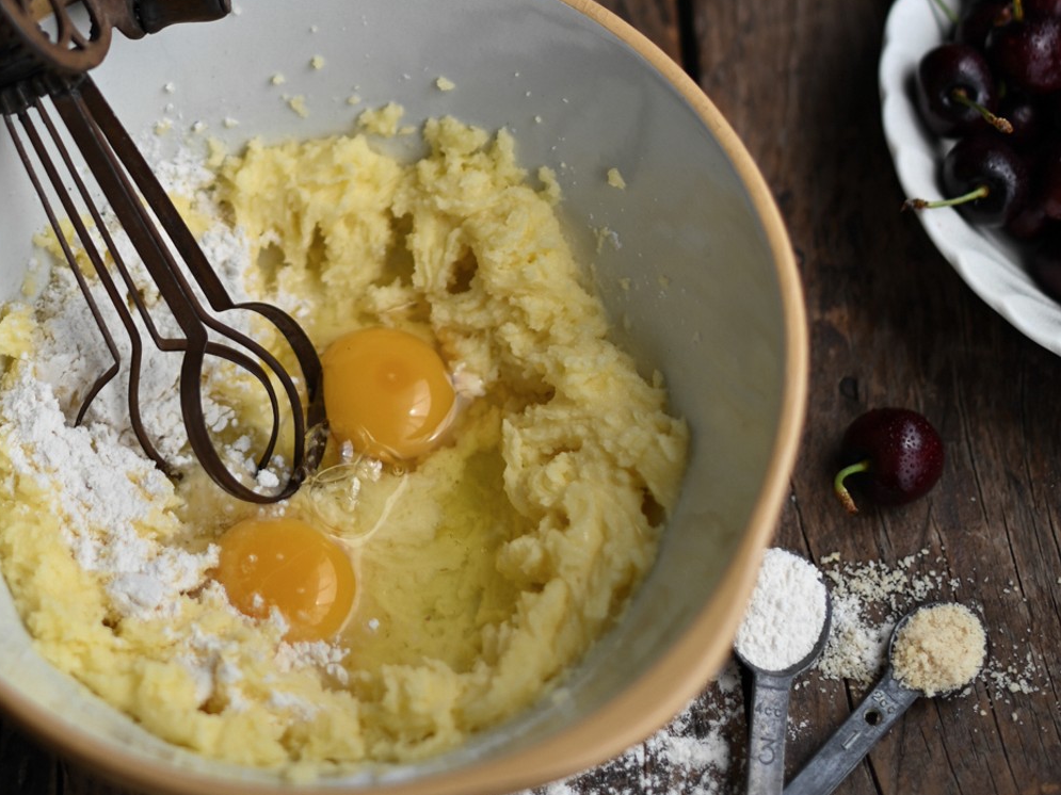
Longest visible extent of the egg yolk @ x=288, y=574? I need it in cm. Tell me briefly.

Approximately 3.8 cm.

How far does the egg yolk @ x=288, y=574 lie from the point of view of this shot? I need it in cm. Tell me briefly.

Around 49.6 cm.

So how far away from us is the ceramic mixing bowl in this picture? I need it in cm. Answer in a sentence.

The camera is 51.7 cm from the ceramic mixing bowl.

